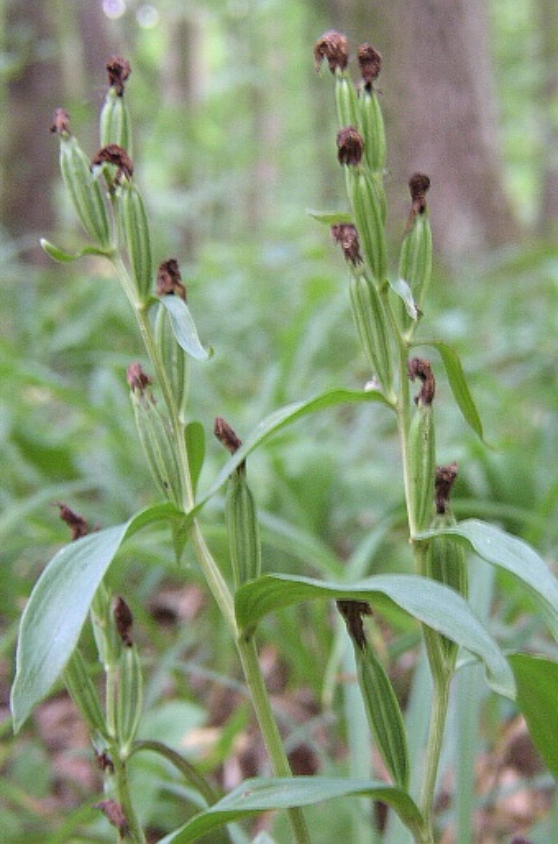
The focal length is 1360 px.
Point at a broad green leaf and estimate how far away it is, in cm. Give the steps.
Location: (383, 595)
Endpoints: (245, 585), (498, 647)
Apparent span = sqrt((498 - 245)^2 + (647 - 585)^2) = 260 px
Physical span: about 3.8 cm
Distance from the camera = focal length * physical span / apparent span = 1360 * 3.8 / 260 = 19.9 cm
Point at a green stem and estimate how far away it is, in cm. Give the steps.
Location: (269, 728)
Endpoints: (242, 637), (304, 843)
Apparent span = sqrt((304 - 242)^2 + (843 - 637)^2) = 215 px
Physical span: about 3.5 cm
Distance from the camera = focal length * physical span / apparent span = 1360 * 3.5 / 215 = 22.1 cm
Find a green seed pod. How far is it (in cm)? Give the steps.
Location: (422, 447)
Endpoints: (419, 531), (422, 360)
Apparent span = sqrt((422 - 419)^2 + (531 - 360)^2) = 171 px
Physical span: about 2.8 cm
Distance from the camera = focal length * physical span / apparent span = 1360 * 2.8 / 171 = 22.3 cm
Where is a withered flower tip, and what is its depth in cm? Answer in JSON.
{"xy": [445, 485], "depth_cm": 22.2}
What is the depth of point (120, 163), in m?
0.230
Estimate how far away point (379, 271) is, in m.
0.229
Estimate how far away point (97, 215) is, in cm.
23.8
